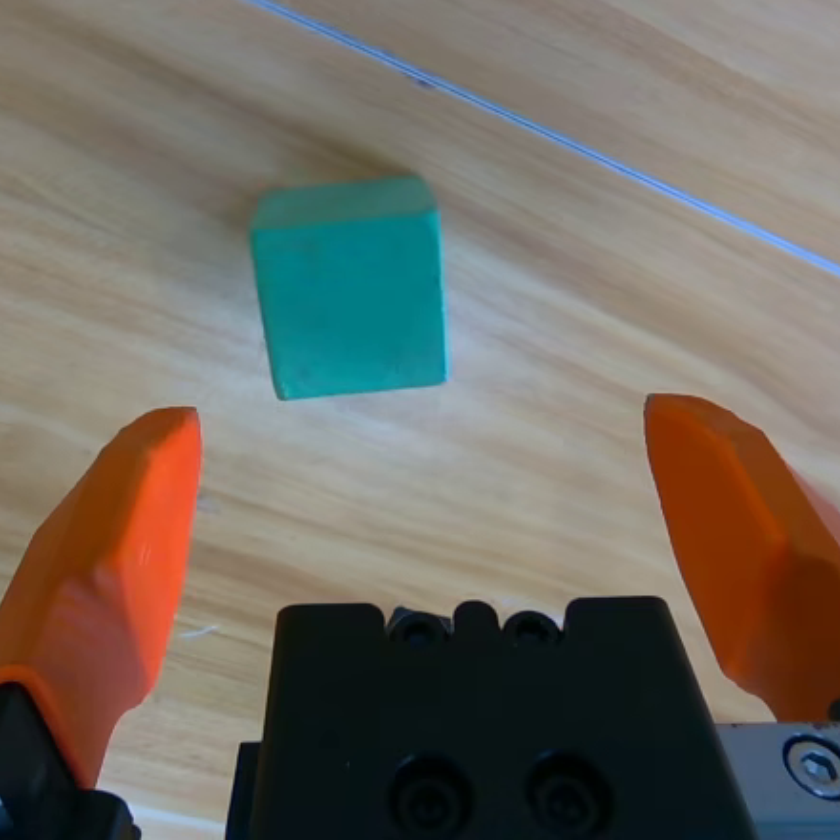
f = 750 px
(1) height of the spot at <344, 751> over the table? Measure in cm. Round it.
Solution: 15 cm
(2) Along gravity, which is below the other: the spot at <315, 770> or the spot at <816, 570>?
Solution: the spot at <816, 570>
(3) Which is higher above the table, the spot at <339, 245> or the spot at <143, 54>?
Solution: the spot at <339, 245>
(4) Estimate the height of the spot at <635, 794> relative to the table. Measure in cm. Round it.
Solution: 15 cm
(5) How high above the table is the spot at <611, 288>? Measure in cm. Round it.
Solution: 0 cm
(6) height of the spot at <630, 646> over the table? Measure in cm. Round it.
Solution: 14 cm
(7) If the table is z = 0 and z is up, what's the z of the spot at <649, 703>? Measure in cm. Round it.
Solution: 15 cm
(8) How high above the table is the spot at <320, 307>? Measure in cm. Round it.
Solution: 4 cm
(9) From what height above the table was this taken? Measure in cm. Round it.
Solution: 19 cm
